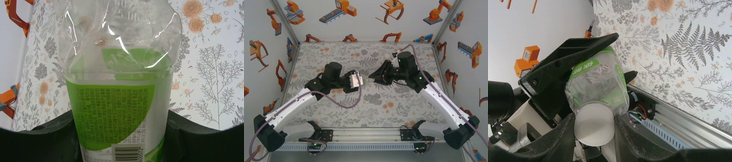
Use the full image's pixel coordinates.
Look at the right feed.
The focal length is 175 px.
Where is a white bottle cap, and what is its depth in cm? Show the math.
Position in the image: (594, 123)
Opposite edges: (594, 102), (594, 146)
Size in pixels = 146 - 102 = 44 px
True size ≈ 3.6 cm
Distance from the camera = focal length · true size / size in pixels = 175 · 3.6 / 44 = 14.3 cm
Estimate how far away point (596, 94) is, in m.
0.170
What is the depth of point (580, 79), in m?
0.177
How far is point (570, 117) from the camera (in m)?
0.130
